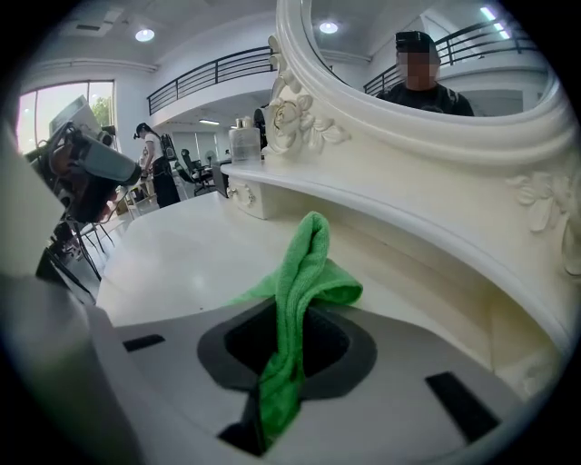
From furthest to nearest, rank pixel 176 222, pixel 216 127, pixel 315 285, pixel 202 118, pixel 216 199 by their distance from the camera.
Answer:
pixel 216 127
pixel 202 118
pixel 216 199
pixel 176 222
pixel 315 285

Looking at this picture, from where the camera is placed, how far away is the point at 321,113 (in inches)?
7.50

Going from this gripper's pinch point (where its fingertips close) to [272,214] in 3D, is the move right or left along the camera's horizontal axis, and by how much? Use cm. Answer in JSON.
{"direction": "left", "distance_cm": 2.5}

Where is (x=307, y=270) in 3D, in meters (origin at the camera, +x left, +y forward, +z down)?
(-0.012, 0.094, 0.028)

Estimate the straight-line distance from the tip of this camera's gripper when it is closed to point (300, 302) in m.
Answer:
0.027

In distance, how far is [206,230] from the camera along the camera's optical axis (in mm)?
223

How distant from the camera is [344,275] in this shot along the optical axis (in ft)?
0.321

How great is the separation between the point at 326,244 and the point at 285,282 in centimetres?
4.0

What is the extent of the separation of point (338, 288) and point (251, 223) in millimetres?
186

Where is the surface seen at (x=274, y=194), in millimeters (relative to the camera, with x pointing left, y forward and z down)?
(27, 233, -62)

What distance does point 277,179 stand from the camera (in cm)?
15.4

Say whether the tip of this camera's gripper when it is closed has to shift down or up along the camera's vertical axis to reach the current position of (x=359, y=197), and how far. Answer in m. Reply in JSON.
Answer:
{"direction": "up", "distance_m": 0.078}

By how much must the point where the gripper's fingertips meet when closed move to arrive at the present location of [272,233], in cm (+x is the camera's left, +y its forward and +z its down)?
(2.1, 10.8, -4.8)

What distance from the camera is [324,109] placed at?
7.07 inches

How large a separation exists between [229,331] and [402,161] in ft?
0.763

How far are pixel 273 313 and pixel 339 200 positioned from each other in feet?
0.323

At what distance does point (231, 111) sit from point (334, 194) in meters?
5.167

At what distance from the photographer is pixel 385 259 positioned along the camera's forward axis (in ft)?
0.531

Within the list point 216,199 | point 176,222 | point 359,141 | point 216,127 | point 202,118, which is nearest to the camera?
point 359,141

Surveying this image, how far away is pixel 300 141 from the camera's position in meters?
0.247

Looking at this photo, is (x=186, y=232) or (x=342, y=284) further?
(x=186, y=232)

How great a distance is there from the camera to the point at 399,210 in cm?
7.8

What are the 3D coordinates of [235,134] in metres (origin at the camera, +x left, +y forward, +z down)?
(0.110, 0.233, -0.193)

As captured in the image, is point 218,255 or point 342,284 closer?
point 342,284

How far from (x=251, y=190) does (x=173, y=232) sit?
17.1 cm

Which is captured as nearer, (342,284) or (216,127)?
(342,284)

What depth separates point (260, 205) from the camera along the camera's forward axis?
23.3cm
